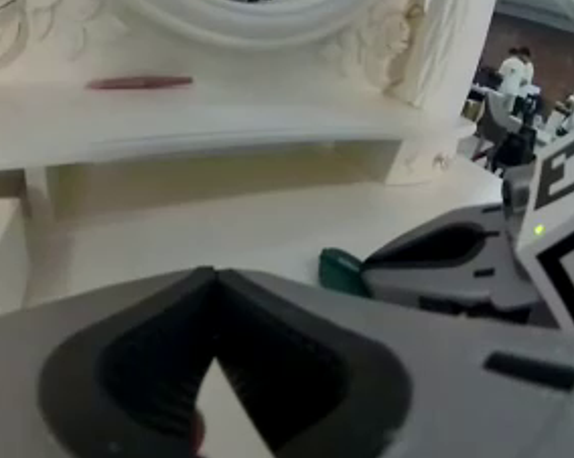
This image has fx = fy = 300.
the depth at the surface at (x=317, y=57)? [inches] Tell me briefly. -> The surface at (x=317, y=57) lies at roughly 13.8 inches from the camera.
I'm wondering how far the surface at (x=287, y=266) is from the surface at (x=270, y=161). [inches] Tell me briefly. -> The real-world distance between the surface at (x=270, y=161) and the surface at (x=287, y=266) is approximately 6.8 inches.
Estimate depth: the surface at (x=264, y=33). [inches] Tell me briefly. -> In camera coordinates, the surface at (x=264, y=33) has a depth of 10.9 inches.
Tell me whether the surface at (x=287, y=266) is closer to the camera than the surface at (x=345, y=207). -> yes
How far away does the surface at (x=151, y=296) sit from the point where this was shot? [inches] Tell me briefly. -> From the lens, the surface at (x=151, y=296) is about 3.3 inches away.
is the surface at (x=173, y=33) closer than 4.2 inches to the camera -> no
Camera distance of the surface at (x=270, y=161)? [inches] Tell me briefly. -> From the lens, the surface at (x=270, y=161) is about 15.4 inches away.
